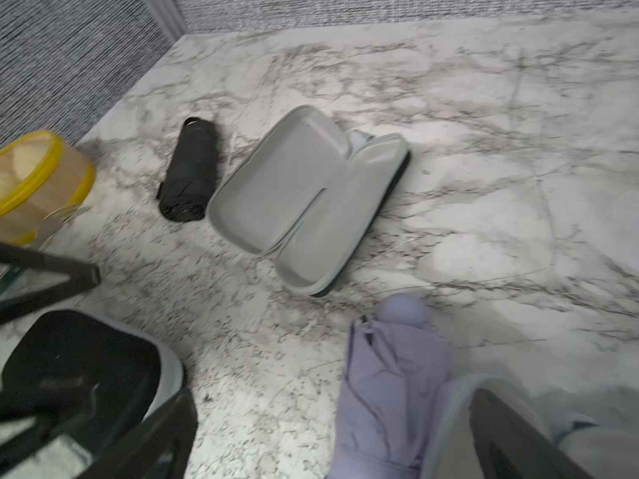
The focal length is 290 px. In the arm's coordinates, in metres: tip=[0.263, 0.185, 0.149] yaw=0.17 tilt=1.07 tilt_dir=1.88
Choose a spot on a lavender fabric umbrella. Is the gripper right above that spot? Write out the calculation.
Lavender fabric umbrella: at (397, 357)
Going straight down, the gripper lands at: (375, 427)
Gap right in the image ≈ 0.018 m
Gap up in the image ≈ 0.038 m
Image right, in the arm's axes = (cos(yaw), sin(yaw)) = (cos(0.17), sin(0.17)) = (0.986, 0.169)
Image up, in the arm's axes = (-sin(yaw), cos(yaw)) = (-0.169, 0.986)
Move = gap right × image right + gap up × image up = 0.018 × (0.986, 0.169) + 0.038 × (-0.169, 0.986) = (0.011, 0.041) m
Goal = tip + move = (0.263, 0.185) + (0.011, 0.041) = (0.274, 0.226) m
Length of the move = √(0.011² + 0.041²) = 0.042 m
Lined up (within 0.02 m)? 0.042 ≥ 0.02, so no
